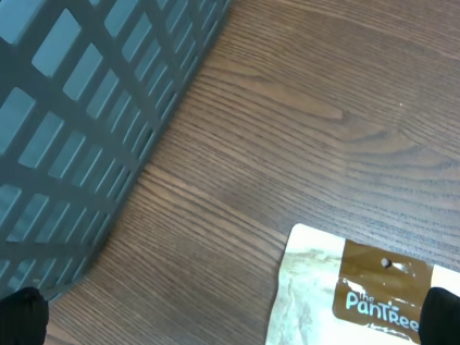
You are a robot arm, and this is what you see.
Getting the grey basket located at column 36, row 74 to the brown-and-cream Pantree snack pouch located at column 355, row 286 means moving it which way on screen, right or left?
Right
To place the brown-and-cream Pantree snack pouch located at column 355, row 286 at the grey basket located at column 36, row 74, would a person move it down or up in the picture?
Up
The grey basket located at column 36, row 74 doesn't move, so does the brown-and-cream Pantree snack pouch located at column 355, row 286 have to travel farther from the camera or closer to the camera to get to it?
Closer
